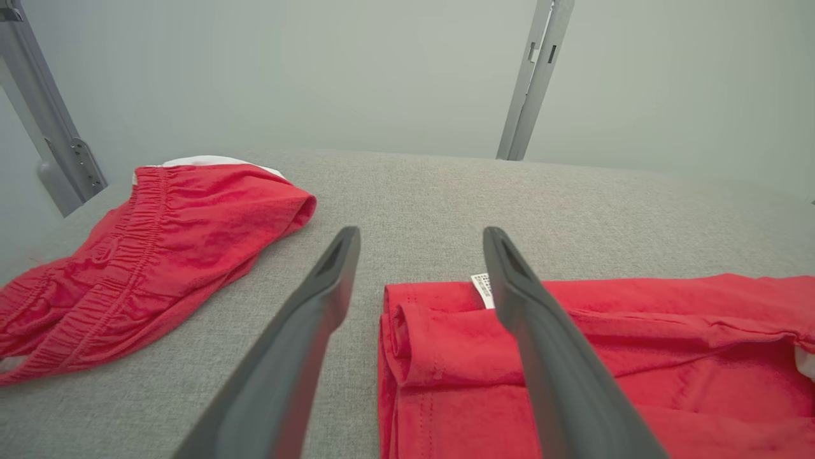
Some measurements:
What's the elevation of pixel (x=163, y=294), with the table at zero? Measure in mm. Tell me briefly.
Pixel (x=163, y=294) is 22 millimeters above the table.

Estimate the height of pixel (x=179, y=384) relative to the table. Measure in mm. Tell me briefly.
Measured up from the table, pixel (x=179, y=384) is at 0 millimeters.

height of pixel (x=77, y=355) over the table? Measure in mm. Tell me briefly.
Relative to the table, the height of pixel (x=77, y=355) is 19 millimeters.

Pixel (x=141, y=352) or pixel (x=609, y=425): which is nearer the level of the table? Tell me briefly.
The one that's lower is pixel (x=141, y=352).

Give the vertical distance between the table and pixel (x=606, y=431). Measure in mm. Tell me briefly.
Relative to the table, the height of pixel (x=606, y=431) is 130 millimeters.

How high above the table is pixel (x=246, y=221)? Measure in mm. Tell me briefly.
Pixel (x=246, y=221) is 37 millimeters above the table.

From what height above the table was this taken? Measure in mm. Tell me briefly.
The camera is 185 millimeters above the table.

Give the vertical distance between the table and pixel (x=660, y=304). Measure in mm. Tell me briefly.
Measured up from the table, pixel (x=660, y=304) is at 20 millimeters.

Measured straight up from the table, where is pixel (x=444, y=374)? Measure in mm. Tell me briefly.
Measured up from the table, pixel (x=444, y=374) is at 31 millimeters.

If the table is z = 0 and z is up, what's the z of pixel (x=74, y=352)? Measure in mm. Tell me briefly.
Measured up from the table, pixel (x=74, y=352) is at 21 millimeters.

